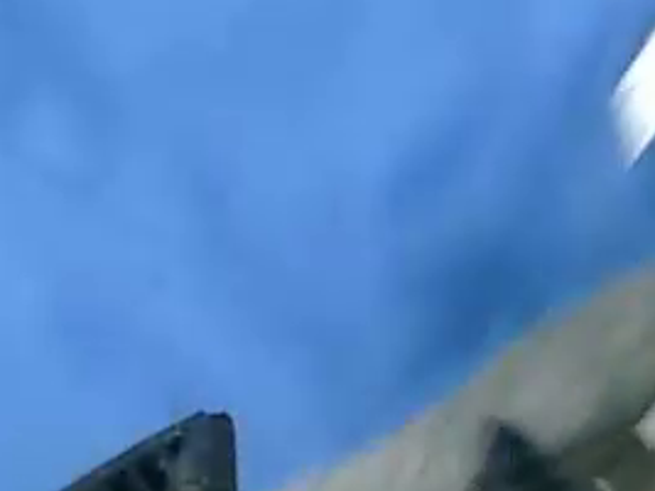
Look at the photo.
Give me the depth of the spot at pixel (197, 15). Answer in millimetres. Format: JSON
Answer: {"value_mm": 205}
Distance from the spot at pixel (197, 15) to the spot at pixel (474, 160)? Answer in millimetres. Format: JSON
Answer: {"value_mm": 62}
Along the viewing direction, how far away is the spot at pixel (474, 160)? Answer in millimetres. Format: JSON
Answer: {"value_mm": 222}
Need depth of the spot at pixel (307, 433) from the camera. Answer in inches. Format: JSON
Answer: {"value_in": 9}
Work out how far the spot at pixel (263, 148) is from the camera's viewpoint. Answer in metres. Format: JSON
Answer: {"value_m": 0.21}
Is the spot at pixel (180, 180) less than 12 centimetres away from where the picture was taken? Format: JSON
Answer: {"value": false}
